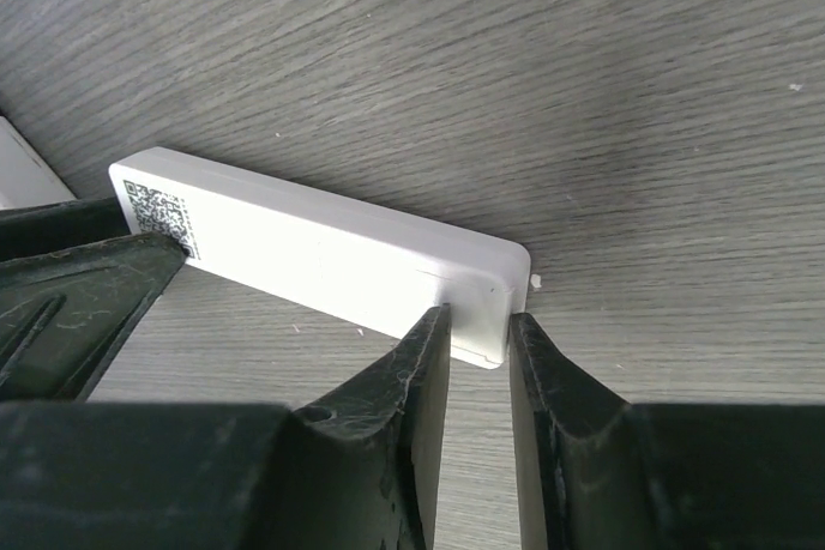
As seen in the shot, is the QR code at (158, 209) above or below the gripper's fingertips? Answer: above
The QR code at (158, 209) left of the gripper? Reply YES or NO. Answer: YES
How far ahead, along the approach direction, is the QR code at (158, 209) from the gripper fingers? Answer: about 4.5 cm
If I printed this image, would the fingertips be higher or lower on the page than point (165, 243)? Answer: lower
